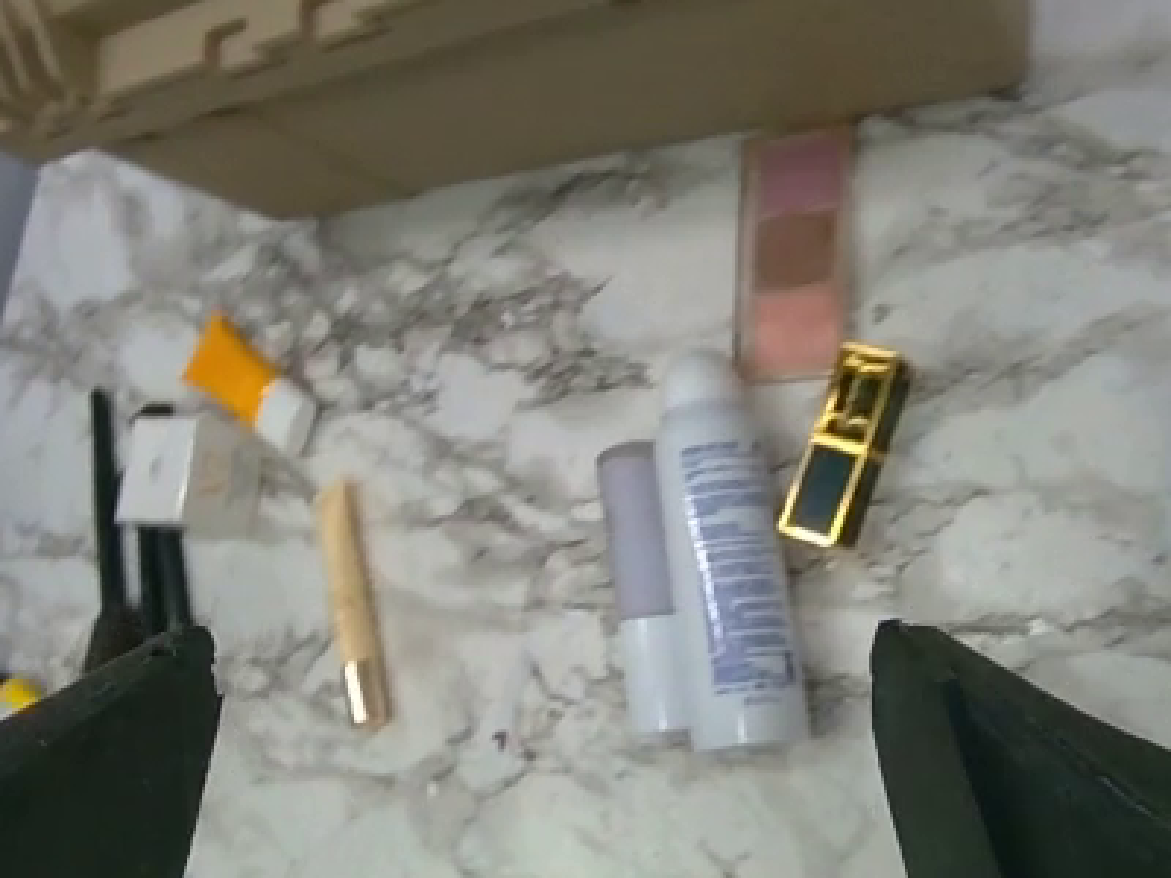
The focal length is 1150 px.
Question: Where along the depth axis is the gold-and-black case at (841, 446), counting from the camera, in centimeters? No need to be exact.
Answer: Around 42 centimeters.

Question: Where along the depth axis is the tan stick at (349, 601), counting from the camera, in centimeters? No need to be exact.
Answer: Around 56 centimeters.

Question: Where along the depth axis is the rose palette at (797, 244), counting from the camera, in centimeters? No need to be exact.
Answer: Around 46 centimeters.

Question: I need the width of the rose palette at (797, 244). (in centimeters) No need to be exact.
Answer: Around 5 centimeters.

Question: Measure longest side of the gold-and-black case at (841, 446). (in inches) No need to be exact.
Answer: Around 3 inches.

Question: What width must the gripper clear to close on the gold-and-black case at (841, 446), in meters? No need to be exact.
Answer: Around 0.03 meters.

